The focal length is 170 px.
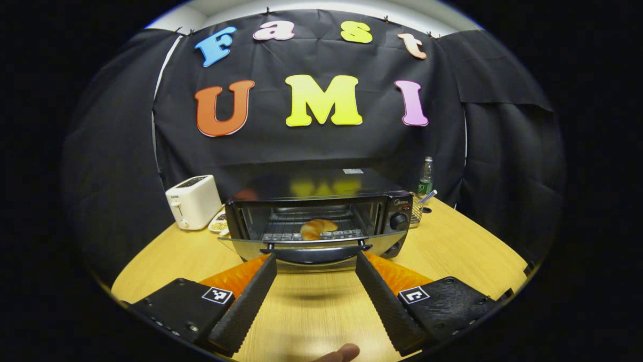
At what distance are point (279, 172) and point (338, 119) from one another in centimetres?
34.8

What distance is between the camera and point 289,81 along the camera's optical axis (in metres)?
0.60

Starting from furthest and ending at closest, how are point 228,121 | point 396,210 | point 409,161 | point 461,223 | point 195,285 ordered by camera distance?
point 409,161 → point 228,121 → point 461,223 → point 396,210 → point 195,285

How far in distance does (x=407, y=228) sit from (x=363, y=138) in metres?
0.51

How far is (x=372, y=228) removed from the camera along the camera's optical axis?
0.957 feet

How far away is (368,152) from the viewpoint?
691 millimetres

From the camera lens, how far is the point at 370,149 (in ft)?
2.26

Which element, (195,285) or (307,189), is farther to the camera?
(307,189)

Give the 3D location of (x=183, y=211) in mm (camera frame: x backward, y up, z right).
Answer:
(-366, -97, -398)

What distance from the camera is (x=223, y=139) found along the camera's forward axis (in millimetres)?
611

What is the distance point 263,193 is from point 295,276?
19.7 cm

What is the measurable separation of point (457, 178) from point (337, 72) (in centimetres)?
89.1

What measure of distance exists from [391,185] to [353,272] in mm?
207

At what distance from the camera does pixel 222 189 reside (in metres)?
0.66

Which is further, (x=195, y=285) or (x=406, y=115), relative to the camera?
(x=406, y=115)

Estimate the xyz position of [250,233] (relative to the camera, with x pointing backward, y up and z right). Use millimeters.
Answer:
(-279, -109, -129)

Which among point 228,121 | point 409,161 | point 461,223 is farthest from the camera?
point 409,161

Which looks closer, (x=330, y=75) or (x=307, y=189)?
(x=307, y=189)

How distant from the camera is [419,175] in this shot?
0.74m

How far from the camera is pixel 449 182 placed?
29.64 inches

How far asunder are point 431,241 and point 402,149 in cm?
49.6

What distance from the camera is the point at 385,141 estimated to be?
68.7 centimetres

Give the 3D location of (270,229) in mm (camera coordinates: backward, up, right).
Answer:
(-378, -132, -121)
